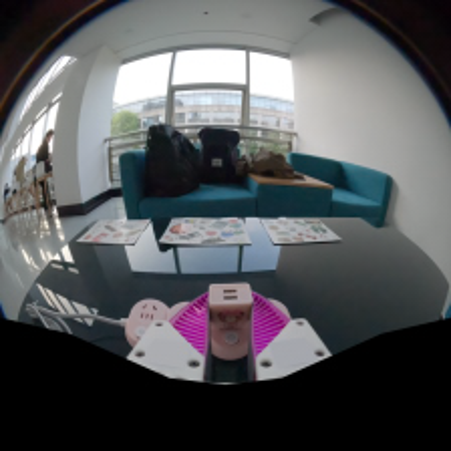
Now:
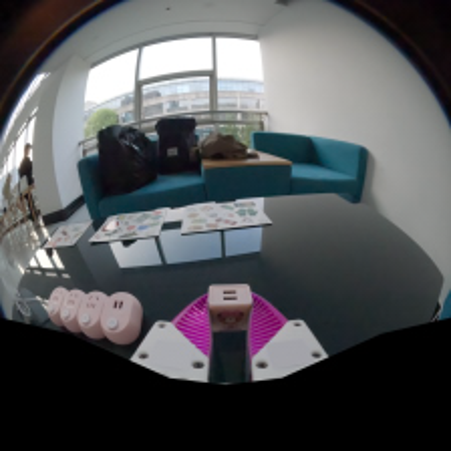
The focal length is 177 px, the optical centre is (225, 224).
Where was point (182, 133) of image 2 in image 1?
[227, 145]
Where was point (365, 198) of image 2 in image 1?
[388, 223]
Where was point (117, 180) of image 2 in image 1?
[165, 182]
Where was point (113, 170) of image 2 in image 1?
[162, 171]
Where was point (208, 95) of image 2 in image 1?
[237, 110]
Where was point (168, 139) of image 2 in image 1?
[212, 149]
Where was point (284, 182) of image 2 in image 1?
[326, 204]
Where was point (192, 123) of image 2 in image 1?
[236, 137]
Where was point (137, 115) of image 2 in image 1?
[169, 121]
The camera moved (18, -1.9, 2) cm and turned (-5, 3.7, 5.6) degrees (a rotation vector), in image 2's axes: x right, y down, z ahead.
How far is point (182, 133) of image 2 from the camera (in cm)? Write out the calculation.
Same point in image 1: (227, 145)
Lens distortion: too large to triangulate
Depth by eye ≈ 109.0 cm
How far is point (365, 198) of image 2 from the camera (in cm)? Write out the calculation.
Same point in image 1: (388, 223)
Lens distortion: too large to triangulate
Depth by eye ≈ 97.5 cm
